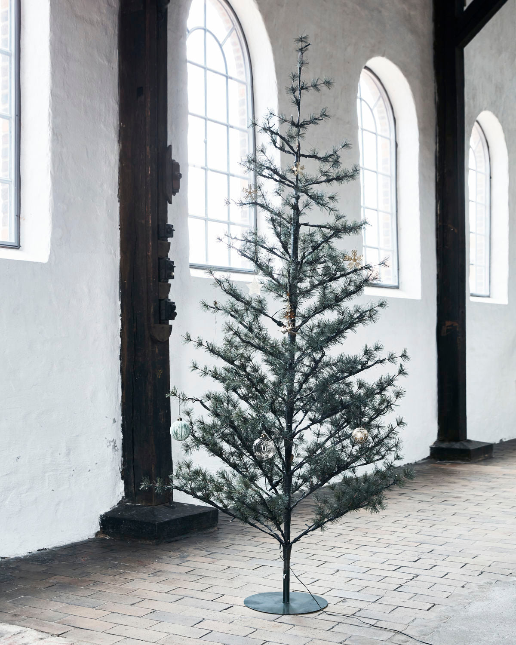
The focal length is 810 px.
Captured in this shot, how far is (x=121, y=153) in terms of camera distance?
4785 millimetres

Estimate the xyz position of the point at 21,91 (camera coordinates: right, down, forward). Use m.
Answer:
(-1.30, -1.27, 4.43)

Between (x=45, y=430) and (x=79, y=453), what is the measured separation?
293mm

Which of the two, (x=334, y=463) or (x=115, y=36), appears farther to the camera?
(x=115, y=36)

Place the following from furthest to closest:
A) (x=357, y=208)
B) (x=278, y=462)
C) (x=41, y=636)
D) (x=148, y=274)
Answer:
(x=357, y=208) > (x=148, y=274) > (x=278, y=462) > (x=41, y=636)

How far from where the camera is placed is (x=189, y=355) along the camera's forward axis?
5.23 metres

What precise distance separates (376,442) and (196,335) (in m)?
2.26

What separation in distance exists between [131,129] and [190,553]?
8.01 feet

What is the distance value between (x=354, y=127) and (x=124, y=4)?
2.74m

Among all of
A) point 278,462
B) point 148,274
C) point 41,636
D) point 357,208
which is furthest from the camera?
point 357,208

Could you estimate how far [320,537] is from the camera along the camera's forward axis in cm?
466

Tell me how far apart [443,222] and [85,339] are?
459 cm

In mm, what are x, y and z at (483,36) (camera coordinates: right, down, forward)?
(2551, -3239, 9148)

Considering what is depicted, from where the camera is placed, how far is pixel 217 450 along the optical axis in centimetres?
320

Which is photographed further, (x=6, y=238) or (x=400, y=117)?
(x=400, y=117)

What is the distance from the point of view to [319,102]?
649 centimetres

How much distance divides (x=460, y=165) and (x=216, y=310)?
525cm

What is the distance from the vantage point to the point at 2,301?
13.4 feet

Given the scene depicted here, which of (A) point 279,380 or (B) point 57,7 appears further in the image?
(B) point 57,7

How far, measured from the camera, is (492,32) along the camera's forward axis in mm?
9344

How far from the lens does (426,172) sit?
7.96 m

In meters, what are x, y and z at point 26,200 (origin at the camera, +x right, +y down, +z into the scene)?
(-1.26, -0.67, 4.40)

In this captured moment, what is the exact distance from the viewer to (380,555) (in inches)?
165
